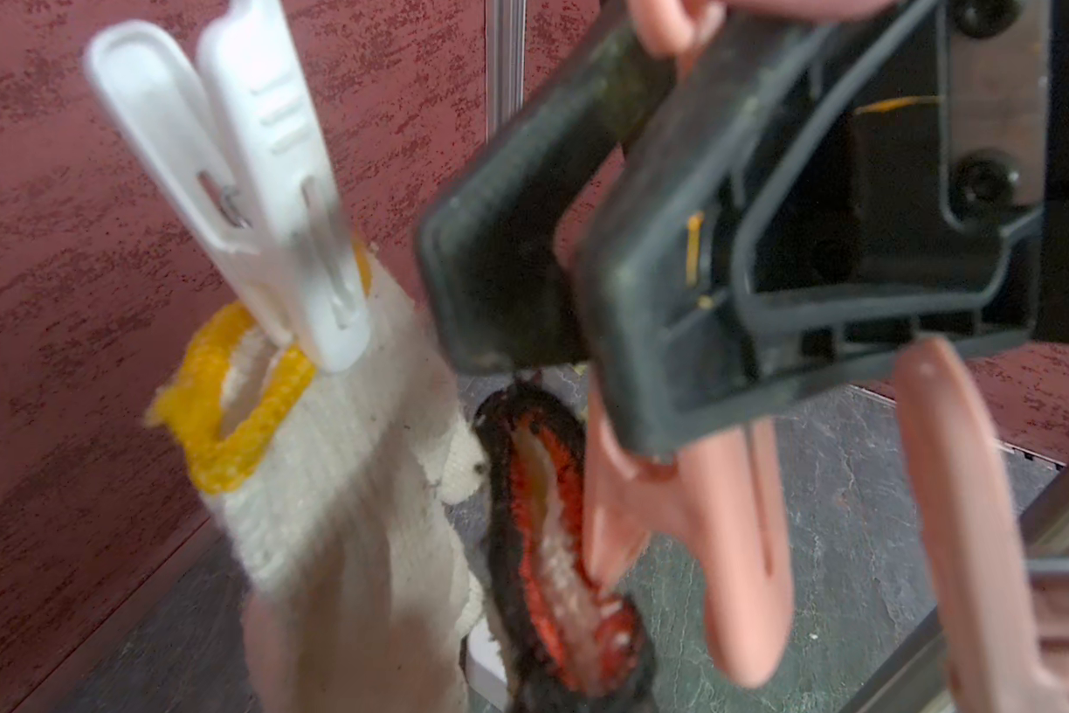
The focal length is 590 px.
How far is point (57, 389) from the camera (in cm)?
33.4
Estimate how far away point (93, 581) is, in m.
0.398
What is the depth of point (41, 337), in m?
0.318
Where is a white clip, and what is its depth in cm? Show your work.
Position in the image: (252, 128)
Edges: (118, 128), (303, 74)
Size in the image = sqrt((303 - 118)**2 + (128 - 74)**2) = 193 px
Real size ~ 2.3 cm
Depth = focal length * real size / size in the image = 590 * 2.3 / 193 = 7.0 cm
